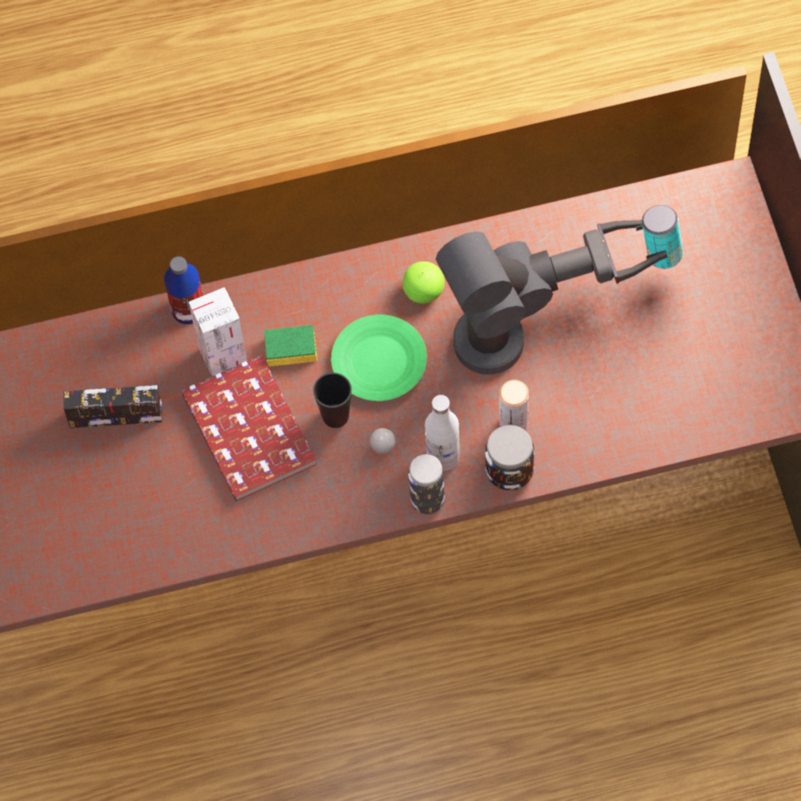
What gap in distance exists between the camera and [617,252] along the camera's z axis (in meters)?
5.32

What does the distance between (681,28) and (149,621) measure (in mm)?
1823

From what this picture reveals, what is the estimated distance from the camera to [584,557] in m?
5.81

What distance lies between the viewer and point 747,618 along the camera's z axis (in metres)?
5.74

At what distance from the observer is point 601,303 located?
5277 millimetres

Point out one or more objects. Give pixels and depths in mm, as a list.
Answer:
- can [662, 235]: 5114 mm

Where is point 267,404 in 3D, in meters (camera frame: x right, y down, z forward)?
(-0.246, 0.007, 5.187)

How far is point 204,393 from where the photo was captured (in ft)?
17.06

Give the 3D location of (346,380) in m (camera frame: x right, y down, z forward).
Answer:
(-0.098, -0.037, 5.102)

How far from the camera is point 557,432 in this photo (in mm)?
5167

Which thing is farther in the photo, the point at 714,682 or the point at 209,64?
the point at 209,64

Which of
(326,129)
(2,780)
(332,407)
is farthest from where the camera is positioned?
(326,129)

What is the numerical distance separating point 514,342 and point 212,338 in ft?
1.85

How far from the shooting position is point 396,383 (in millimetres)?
5211

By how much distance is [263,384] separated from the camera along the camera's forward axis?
204.88 inches

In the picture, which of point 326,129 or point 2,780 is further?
point 326,129

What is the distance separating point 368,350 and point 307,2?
1422mm

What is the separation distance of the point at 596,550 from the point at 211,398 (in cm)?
102.3
